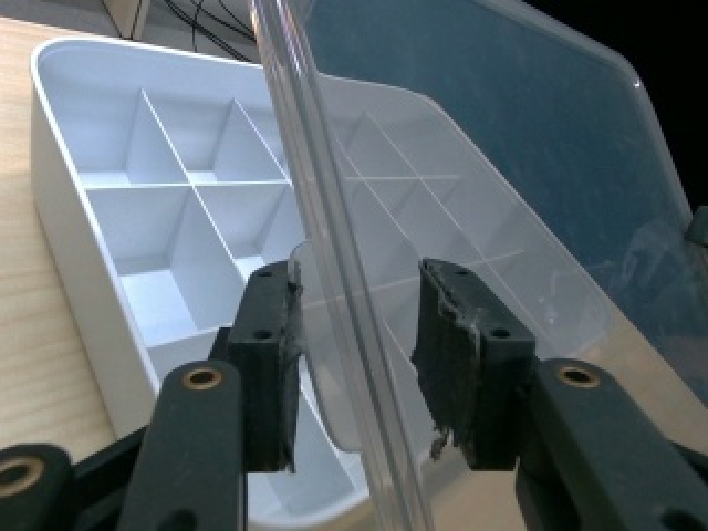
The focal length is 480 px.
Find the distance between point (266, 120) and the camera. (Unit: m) Somewhere near 0.315 meters.
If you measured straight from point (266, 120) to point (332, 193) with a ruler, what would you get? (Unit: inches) My estimate is 9.3 inches.
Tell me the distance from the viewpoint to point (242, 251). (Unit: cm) It's about 29.1 centimeters away.
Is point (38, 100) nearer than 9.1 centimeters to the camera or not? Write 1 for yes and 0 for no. 0
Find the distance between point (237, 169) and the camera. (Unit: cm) About 30.3 centimeters from the camera.
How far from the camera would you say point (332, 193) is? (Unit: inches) 3.9 inches, roughly.
